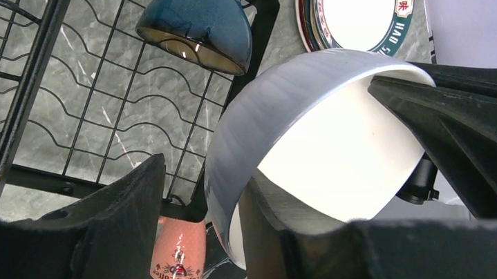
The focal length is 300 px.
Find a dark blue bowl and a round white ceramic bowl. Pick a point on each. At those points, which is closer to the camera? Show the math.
Dark blue bowl: pixel (193, 23), depth ~ 25.6 cm
Round white ceramic bowl: pixel (307, 128), depth ~ 17.5 cm
Depths: 17.5 < 25.6
Closer: round white ceramic bowl
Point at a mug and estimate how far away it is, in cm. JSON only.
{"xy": [177, 266], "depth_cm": 35.8}
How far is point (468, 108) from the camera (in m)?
0.107
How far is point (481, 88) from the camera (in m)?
0.109
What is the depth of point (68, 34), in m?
0.329
